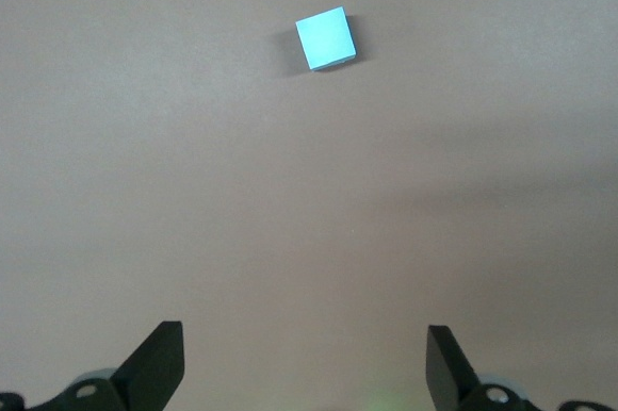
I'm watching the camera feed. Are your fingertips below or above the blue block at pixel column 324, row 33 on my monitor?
below
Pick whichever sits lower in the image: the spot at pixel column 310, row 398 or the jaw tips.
the spot at pixel column 310, row 398
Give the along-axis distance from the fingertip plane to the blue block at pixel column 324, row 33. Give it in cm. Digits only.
36.8
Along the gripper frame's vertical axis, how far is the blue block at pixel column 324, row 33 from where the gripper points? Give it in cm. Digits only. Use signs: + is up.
22.9
